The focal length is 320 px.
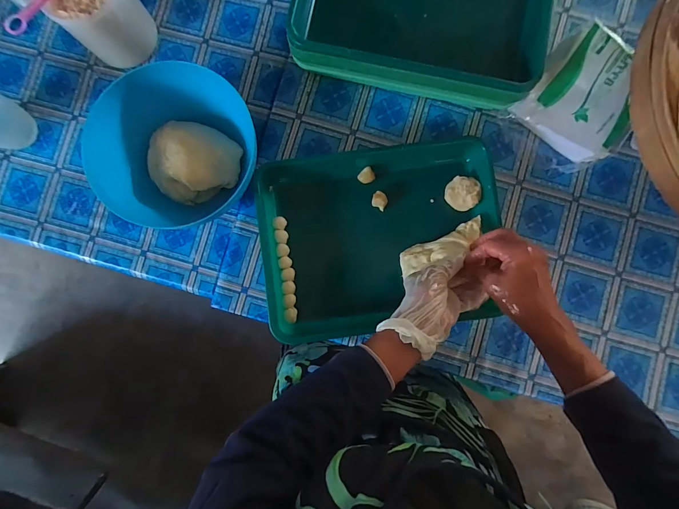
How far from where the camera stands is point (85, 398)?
1091 mm

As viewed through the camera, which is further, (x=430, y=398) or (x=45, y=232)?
(x=45, y=232)

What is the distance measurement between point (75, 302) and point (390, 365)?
1.396 m

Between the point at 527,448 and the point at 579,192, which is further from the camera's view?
the point at 527,448

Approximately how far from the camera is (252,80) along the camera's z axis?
1.857 ft

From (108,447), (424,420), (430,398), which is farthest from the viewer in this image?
(108,447)

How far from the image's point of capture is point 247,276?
1.708 ft

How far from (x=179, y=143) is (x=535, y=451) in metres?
1.467

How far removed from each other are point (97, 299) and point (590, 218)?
1.520 m

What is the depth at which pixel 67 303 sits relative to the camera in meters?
1.223

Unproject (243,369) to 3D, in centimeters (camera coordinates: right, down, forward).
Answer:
(-44.7, 53.4, 148.1)

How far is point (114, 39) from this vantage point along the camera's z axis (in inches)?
20.05

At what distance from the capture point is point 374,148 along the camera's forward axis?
521 mm

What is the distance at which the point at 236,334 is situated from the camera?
1484 millimetres

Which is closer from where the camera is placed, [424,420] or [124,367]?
[424,420]

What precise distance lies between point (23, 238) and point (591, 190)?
0.955 m

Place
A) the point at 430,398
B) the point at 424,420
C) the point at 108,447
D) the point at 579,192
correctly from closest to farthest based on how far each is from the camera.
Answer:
the point at 424,420
the point at 430,398
the point at 579,192
the point at 108,447

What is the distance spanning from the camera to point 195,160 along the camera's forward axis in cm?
49.5

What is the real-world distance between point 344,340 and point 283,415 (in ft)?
0.681

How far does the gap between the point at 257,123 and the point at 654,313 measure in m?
0.723

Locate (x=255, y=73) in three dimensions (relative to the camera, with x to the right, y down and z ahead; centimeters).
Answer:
(-14.9, -32.1, 56.7)

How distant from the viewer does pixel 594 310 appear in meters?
0.508

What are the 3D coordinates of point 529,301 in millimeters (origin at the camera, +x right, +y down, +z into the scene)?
(204, 51, 342)
